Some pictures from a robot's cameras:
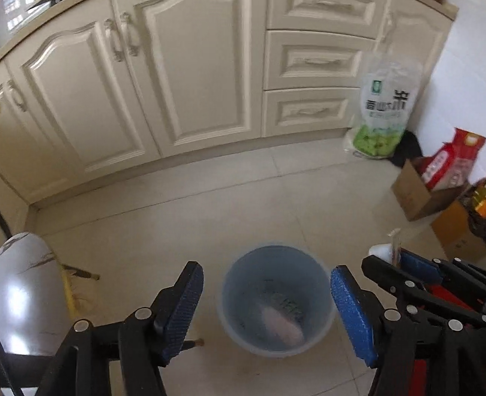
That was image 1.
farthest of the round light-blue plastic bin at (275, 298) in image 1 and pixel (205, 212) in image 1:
pixel (205, 212) in image 1
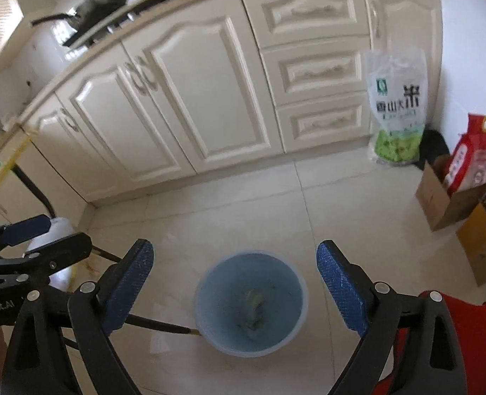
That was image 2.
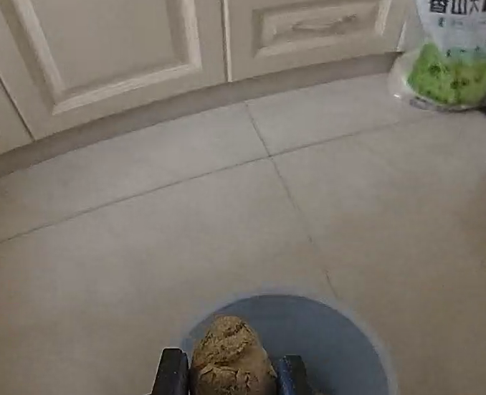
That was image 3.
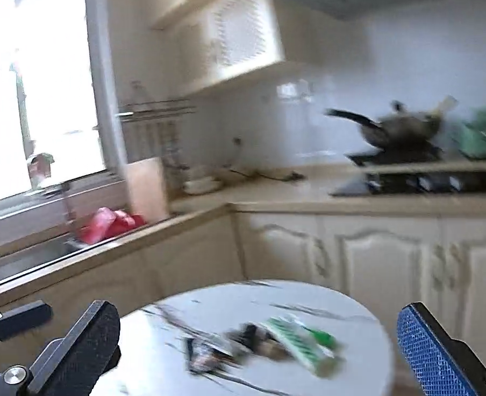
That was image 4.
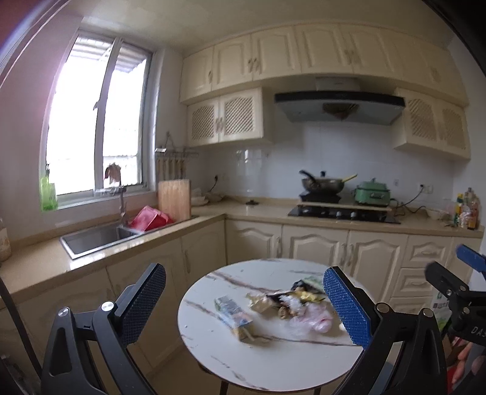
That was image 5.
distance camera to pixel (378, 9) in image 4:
121.7 centimetres
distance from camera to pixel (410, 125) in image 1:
100.9 centimetres
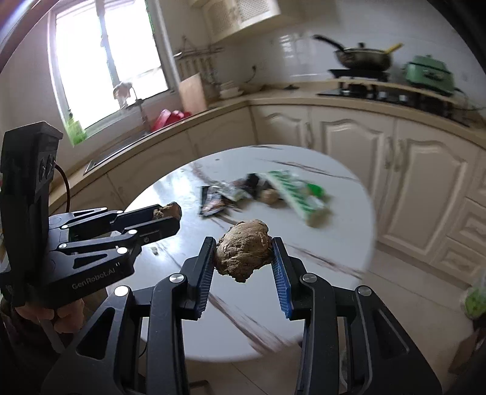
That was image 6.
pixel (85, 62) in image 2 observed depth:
50.7 centimetres
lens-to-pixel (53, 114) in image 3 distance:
79.6 centimetres
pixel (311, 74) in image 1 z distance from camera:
70.6 centimetres
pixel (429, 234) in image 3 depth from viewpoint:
80.8 centimetres
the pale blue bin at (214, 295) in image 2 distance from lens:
50.8 centimetres
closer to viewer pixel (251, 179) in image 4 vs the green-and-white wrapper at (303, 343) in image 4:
the green-and-white wrapper at (303, 343) in image 4
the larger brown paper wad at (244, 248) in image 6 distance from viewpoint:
10.6 centimetres
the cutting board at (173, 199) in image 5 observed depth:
121.6 centimetres
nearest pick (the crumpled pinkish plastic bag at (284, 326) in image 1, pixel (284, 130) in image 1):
the crumpled pinkish plastic bag at (284, 326) in image 1
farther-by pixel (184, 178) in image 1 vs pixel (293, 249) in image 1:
42.7 centimetres
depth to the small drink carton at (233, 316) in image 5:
41.7 centimetres
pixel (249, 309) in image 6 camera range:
18.4 centimetres
